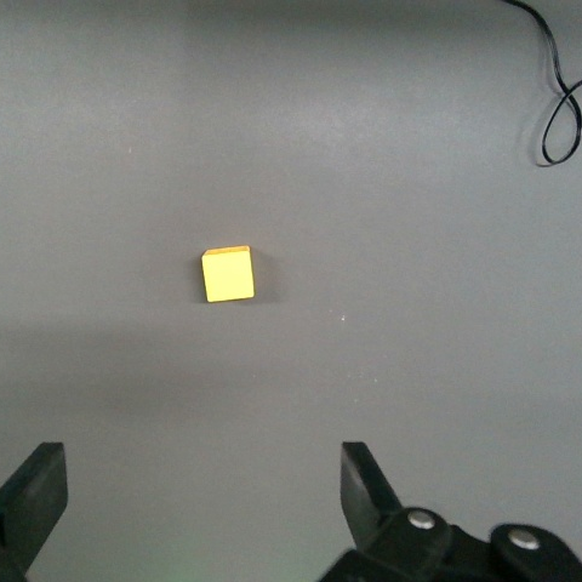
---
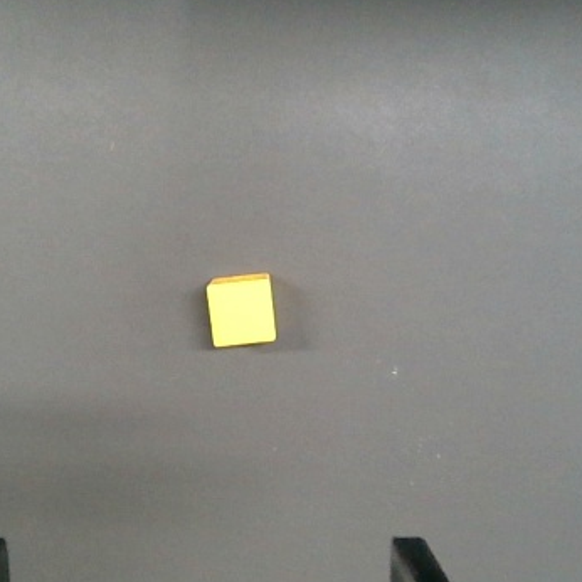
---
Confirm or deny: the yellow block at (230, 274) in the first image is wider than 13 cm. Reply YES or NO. NO
